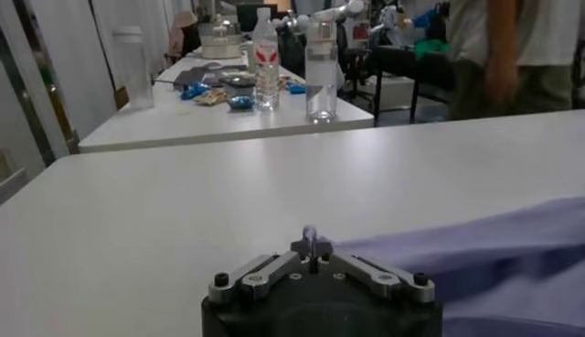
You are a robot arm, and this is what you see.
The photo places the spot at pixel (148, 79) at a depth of 0.77 m.
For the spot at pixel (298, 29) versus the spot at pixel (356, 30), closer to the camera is the spot at pixel (298, 29).
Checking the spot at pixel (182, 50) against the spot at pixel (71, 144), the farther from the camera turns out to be the spot at pixel (182, 50).
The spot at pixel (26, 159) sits 1.48 m from the camera.
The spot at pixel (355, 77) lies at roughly 3.71 m from the camera.
